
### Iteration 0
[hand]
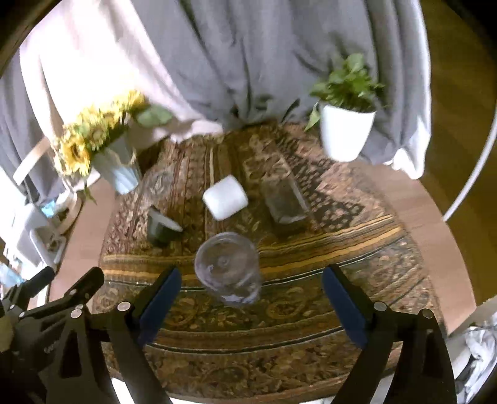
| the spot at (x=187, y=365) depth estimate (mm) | 205 |

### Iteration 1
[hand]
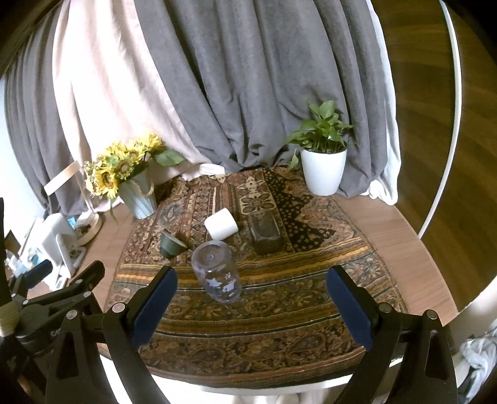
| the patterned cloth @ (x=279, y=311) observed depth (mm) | 313 |

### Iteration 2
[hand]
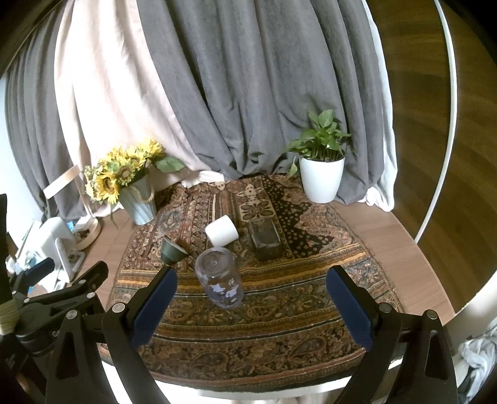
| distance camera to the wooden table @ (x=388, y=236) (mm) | 425 |
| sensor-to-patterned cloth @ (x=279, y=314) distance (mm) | 318 |
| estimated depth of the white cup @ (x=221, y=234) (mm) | 450 |
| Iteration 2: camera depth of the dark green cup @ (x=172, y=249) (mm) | 416 |
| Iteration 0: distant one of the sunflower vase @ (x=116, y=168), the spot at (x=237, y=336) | sunflower vase @ (x=116, y=168) |
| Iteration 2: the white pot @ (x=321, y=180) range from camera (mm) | 520 |
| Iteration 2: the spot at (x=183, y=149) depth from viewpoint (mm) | 626 |
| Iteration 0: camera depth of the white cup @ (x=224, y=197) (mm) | 333 |
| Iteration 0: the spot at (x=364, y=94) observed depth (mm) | 279 |
